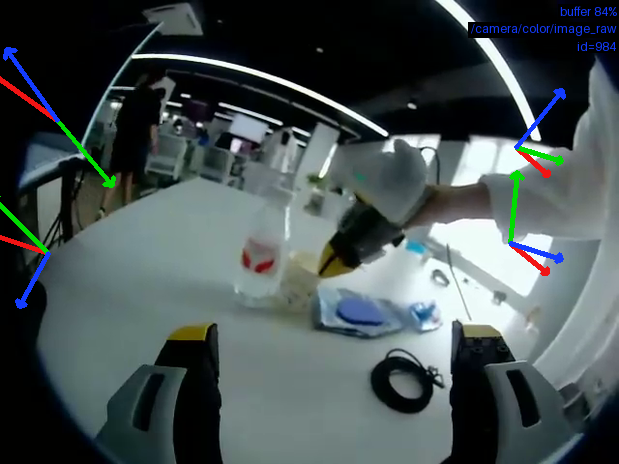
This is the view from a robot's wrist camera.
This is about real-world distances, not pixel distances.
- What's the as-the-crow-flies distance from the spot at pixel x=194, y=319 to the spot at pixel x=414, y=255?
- ~1.436 meters
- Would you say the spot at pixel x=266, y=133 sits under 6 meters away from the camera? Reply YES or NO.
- YES
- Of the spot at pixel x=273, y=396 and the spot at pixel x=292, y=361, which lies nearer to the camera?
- the spot at pixel x=273, y=396
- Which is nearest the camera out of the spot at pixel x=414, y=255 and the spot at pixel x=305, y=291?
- the spot at pixel x=305, y=291
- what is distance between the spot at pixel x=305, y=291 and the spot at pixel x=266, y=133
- ~3.371 meters
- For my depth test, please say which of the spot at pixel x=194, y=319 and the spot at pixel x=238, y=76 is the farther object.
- the spot at pixel x=238, y=76
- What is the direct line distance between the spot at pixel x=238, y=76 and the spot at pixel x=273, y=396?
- ~5.467 meters
